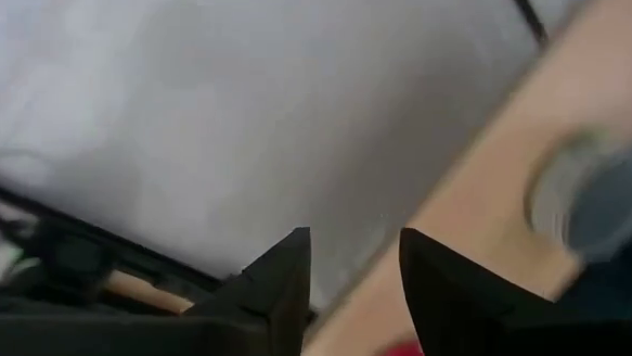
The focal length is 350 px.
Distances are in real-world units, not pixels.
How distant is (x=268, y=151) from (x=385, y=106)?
0.125m

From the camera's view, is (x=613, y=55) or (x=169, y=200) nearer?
(x=613, y=55)

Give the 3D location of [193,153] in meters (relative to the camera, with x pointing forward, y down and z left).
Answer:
(0.302, -0.021, 0.105)

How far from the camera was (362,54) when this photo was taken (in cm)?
32.2

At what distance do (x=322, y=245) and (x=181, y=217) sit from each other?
0.502 ft

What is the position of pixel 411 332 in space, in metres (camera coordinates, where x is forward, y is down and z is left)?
(0.255, 0.114, -0.071)

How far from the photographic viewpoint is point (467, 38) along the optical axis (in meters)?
0.353

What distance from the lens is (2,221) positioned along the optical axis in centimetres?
25.8

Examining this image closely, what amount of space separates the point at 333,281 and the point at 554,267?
0.746 ft

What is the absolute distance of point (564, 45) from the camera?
203 millimetres

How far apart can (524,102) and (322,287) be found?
0.970 ft

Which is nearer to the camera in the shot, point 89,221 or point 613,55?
point 613,55

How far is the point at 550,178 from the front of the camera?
8.88 inches

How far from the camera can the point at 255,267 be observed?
0.078m

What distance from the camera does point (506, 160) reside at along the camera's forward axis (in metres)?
0.222

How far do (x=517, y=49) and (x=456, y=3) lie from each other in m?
0.099

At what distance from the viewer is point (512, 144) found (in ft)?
0.718

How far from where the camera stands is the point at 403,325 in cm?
25.1

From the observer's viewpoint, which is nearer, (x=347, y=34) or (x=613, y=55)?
(x=613, y=55)

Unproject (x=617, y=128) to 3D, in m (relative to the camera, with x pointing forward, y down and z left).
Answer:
(0.248, -0.036, -0.217)

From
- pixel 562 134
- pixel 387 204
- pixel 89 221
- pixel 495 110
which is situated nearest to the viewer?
pixel 495 110

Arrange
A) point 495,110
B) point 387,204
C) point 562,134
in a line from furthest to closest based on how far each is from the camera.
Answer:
point 387,204 > point 562,134 > point 495,110

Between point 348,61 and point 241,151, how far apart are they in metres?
0.126
